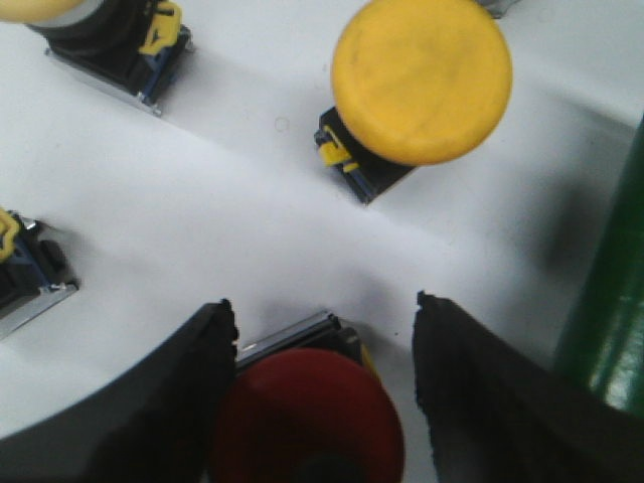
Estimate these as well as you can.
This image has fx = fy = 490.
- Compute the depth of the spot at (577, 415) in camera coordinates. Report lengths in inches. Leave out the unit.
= 2.8
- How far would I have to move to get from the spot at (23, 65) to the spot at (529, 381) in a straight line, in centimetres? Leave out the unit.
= 18.8
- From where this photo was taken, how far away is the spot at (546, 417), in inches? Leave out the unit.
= 2.7
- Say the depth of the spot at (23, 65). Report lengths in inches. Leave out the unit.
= 7.0
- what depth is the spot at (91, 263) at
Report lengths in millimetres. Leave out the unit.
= 171
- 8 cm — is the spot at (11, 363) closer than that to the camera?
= No
